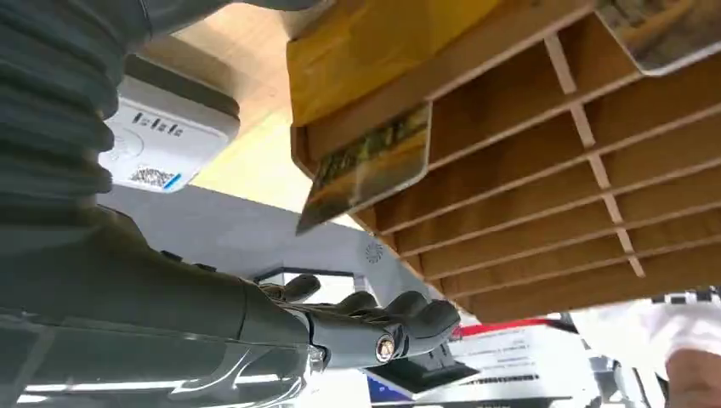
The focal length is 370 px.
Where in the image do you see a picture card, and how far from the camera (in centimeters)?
[366,166], 12.9 centimeters

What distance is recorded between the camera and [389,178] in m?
0.117

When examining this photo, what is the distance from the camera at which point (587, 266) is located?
0.188 m

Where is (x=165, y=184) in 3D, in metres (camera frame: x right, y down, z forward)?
(-0.120, -0.013, 0.225)

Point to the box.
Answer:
(544, 178)

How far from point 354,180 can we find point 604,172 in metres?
0.099

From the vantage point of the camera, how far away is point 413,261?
0.207 metres

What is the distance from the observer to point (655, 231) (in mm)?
173

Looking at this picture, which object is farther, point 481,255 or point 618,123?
point 481,255

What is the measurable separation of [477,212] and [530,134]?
0.143 feet

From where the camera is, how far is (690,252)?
0.601 ft

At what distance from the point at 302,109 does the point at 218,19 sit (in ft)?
0.188

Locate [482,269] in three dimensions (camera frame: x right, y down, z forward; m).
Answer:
(0.072, 0.037, 0.217)

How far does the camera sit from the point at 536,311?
222 mm

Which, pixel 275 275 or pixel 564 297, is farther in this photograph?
pixel 275 275

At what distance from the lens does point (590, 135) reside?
0.433 feet

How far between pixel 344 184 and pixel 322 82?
0.175ft

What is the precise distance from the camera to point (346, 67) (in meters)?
0.150
